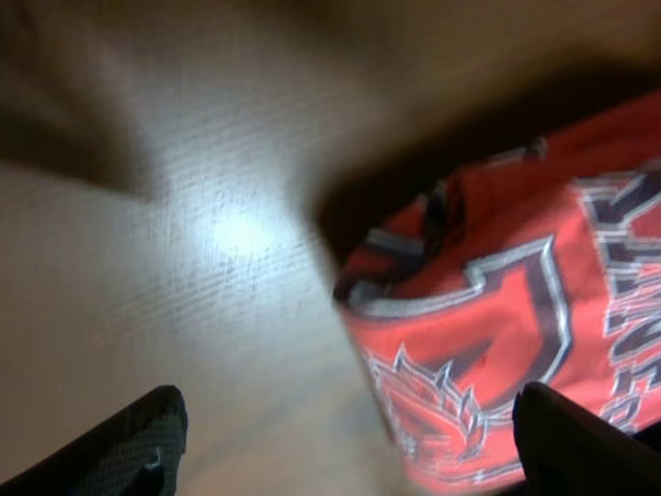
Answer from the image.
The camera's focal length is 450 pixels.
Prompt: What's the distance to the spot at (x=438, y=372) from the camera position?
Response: about 13 centimeters

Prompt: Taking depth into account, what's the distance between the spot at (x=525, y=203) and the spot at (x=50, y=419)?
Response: about 16 centimeters

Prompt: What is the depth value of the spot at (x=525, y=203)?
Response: about 12 centimeters

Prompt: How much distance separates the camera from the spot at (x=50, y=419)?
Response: about 15 centimeters

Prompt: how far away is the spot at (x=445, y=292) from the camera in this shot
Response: about 12 centimeters

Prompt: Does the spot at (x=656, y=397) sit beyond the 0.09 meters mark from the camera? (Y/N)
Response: Y

